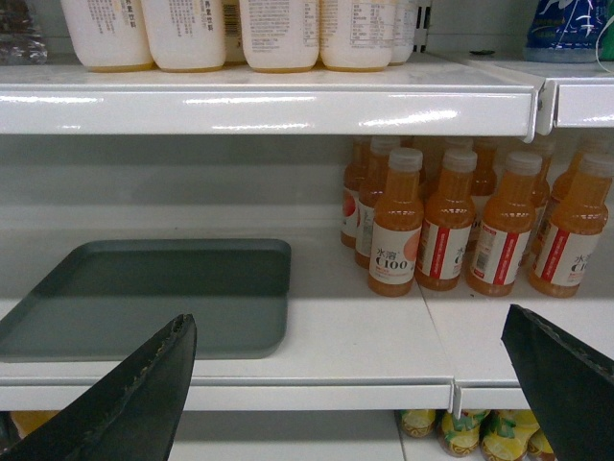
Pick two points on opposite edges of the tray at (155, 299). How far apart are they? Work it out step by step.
Real span ≈ 34.2 cm
Endpoints: (21, 301), (286, 298)
Span in the image = √((286 − 21)² + (301 − 298)²) = 265 px
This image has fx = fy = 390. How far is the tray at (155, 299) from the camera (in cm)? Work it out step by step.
Depth = focal length × real span / span in the image = 390 × 34.2 / 265 = 50.3 cm
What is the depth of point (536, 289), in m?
0.538
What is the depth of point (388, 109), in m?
0.265
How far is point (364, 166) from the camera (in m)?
0.567
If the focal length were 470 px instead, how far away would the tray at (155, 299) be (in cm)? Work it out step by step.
Depth = focal length × real span / span in the image = 470 × 34.2 / 265 = 60.7 cm
